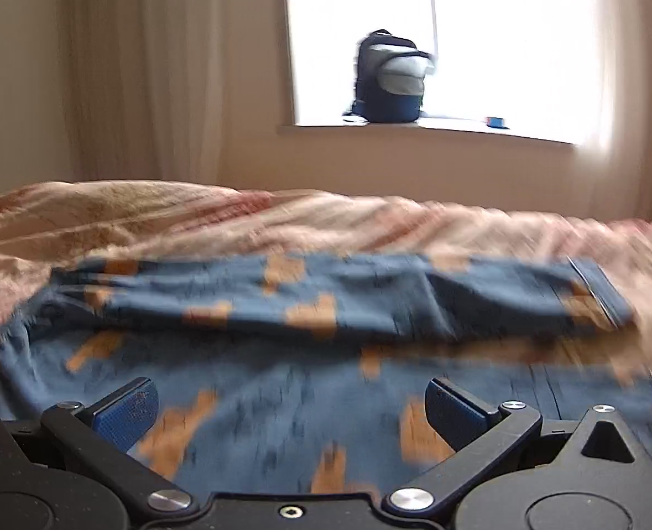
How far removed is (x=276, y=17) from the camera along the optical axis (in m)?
1.59

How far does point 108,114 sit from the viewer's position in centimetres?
186.7

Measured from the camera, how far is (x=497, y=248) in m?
0.47

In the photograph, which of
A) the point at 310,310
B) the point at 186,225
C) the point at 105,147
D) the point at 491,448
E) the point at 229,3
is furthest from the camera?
the point at 105,147

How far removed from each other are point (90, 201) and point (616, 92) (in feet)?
5.54

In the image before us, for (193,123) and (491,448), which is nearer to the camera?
(491,448)

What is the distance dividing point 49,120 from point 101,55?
0.48 meters

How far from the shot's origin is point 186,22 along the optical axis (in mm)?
1564

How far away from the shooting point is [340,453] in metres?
0.23

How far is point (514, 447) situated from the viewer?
0.235 ft

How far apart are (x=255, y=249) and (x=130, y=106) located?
1.81 m

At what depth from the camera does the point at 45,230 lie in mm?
560

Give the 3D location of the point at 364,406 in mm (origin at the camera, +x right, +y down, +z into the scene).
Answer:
(26, 93, 263)

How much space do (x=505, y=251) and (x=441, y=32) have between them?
207.1 cm

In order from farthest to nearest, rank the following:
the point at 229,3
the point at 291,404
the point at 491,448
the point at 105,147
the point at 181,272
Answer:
the point at 105,147
the point at 229,3
the point at 181,272
the point at 291,404
the point at 491,448

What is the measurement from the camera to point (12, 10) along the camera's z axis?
1381mm

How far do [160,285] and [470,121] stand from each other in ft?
6.29

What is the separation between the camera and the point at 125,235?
1.761 ft

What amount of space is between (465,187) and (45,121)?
2180 mm

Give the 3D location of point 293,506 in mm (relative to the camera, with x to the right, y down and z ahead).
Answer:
(-4, 36, 55)

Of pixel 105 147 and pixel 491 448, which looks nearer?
pixel 491 448

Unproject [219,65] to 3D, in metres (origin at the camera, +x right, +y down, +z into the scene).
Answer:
(-0.472, -0.922, 1.691)
